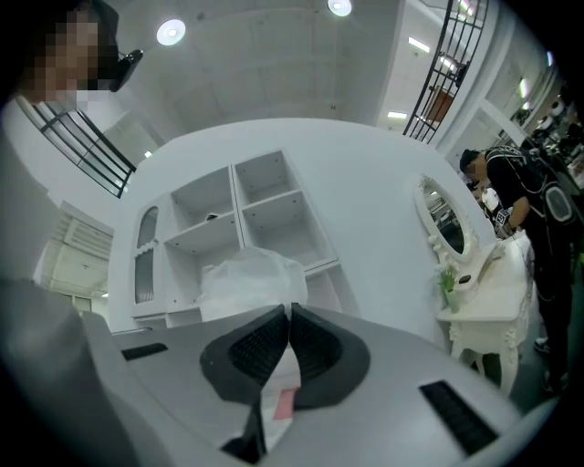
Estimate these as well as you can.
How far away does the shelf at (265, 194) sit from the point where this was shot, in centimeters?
82.5
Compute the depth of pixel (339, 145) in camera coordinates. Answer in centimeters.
99.5
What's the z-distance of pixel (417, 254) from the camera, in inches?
24.3
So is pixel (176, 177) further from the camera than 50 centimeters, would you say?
Yes.
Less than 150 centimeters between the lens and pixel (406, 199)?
Yes.
